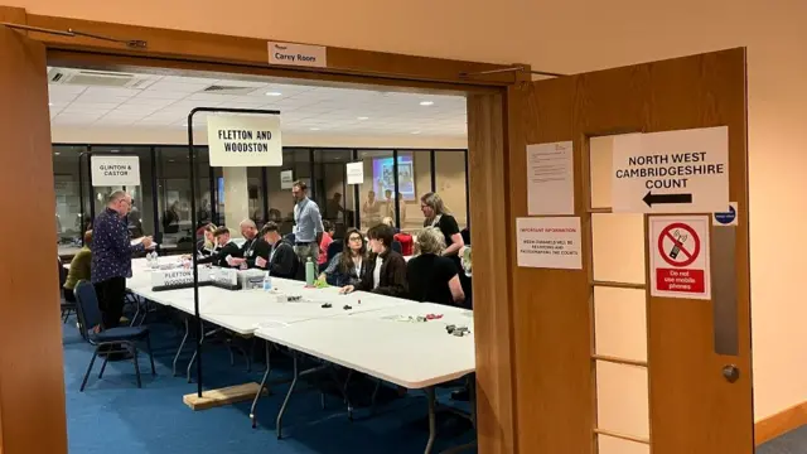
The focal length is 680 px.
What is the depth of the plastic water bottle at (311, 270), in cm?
591.6
